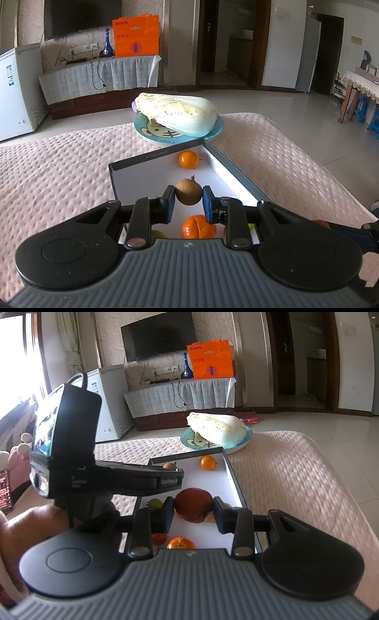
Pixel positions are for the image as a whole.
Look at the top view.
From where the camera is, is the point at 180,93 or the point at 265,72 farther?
the point at 265,72

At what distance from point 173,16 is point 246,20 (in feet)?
6.470

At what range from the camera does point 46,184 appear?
0.253 meters

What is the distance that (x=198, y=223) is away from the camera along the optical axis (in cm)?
19.0

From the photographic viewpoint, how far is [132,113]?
1546mm

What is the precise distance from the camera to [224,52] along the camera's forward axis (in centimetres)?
297.4

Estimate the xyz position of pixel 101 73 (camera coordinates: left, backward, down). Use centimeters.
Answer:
(78.2, -134.7, -67.3)

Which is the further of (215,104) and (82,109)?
(215,104)

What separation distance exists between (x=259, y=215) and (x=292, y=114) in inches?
87.46

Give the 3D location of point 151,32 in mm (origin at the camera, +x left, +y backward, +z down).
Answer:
(320, -1250, -992)

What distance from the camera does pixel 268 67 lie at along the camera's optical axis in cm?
216.6

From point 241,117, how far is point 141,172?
1.122 ft

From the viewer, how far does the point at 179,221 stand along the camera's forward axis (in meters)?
0.225

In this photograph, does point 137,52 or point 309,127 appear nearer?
point 137,52

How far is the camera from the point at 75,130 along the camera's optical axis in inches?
50.89

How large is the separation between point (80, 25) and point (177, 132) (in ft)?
6.112

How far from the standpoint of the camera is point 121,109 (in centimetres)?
159.6
